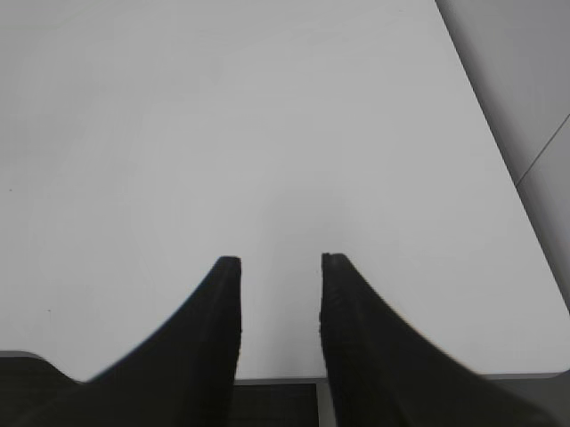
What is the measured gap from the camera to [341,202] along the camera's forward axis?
42.8 centimetres

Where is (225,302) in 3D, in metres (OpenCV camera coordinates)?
(-0.013, 0.022, 0.092)

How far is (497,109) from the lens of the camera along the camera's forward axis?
0.54 meters

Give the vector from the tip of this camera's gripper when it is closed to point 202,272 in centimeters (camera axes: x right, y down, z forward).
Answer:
(-7.2, 4.0, 25.6)

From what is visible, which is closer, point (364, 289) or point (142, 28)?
point (364, 289)

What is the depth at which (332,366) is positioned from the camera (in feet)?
0.34

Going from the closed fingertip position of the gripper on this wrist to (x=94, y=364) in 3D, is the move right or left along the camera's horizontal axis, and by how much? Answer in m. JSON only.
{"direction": "left", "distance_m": 0.142}

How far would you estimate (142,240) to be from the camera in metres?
0.39

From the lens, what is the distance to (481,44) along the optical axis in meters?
0.58

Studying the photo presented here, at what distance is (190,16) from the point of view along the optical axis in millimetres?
592

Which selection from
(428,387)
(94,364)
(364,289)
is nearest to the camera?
(428,387)

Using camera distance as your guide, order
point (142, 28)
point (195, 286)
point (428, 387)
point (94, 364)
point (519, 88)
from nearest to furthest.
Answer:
point (428, 387), point (94, 364), point (195, 286), point (519, 88), point (142, 28)

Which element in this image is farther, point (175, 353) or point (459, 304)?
point (459, 304)

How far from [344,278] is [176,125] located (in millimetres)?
409

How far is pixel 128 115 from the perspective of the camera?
18.92 inches

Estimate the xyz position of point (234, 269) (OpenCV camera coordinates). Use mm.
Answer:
(-13, 18, 107)

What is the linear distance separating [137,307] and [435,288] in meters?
0.25

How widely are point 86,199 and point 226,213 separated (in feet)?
0.43

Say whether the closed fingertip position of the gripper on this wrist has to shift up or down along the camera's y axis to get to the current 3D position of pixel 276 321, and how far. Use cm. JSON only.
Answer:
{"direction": "down", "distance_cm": 7.6}

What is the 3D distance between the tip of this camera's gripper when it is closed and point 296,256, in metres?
0.27

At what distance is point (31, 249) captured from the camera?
1.251 ft

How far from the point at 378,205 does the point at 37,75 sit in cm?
41.4

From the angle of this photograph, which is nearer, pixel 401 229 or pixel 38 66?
pixel 401 229

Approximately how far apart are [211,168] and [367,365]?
388 millimetres

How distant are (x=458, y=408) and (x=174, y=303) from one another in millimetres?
329

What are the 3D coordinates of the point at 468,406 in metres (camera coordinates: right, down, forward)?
(0.024, 0.028, 0.058)

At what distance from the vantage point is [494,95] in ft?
1.78
